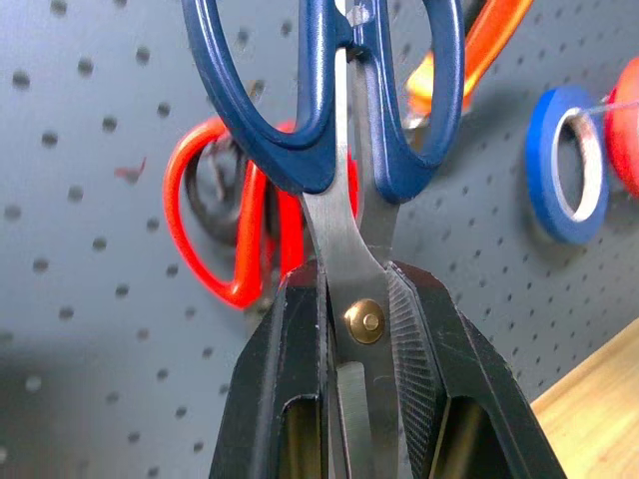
Which is closest to the camera between point column 297, row 136 and point column 21, row 332? Use a full sentence.
Answer: Between point column 297, row 136 and point column 21, row 332, the one that comes first in depth is point column 297, row 136.
Which is farther from the spot the photo was taken from, point column 556, row 340 or point column 236, row 373? Use a full sentence.
Answer: As for point column 556, row 340 and point column 236, row 373, the farther away is point column 556, row 340.
what depth is point column 431, row 146 at
Use a full sentence.
Answer: The distance from the camera to point column 431, row 146 is 4.2 inches.
From this vantage point, how far off is point column 636, row 389? Use a full sentence.
Answer: From where the picture was taken, point column 636, row 389 is about 13.2 inches away.
Range to point column 440, row 427? Use a full sentence.
Answer: The depth of point column 440, row 427 is 2.5 inches.
How far is it from point column 297, row 136 over to point column 440, row 427? Use a full sentence.
Answer: The distance of point column 297, row 136 from point column 440, row 427 is about 2.4 inches.
Roughly how far is point column 636, row 389 from point column 431, row 146 in the actual scene? Use a full sentence.
Answer: Going straight from point column 636, row 389 to point column 431, row 146 covers 14.5 inches.
